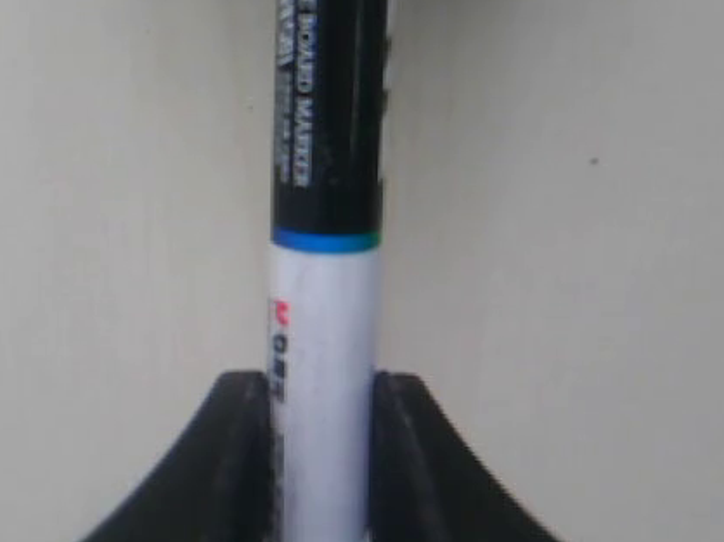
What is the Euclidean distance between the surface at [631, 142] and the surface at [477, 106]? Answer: Roughly 2.7 cm.
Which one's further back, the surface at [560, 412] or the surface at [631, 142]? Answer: Probably the surface at [560, 412].
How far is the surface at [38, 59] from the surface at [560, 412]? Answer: Best guess: 12.0 cm.
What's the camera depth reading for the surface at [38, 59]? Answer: 14.6 cm.
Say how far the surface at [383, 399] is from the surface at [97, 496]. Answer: Best guess: 11.2 cm.
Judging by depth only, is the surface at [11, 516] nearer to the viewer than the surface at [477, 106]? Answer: No
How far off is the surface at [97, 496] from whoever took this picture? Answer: Looks like 19.5 cm.
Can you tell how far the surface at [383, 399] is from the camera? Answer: About 10.9 cm from the camera.
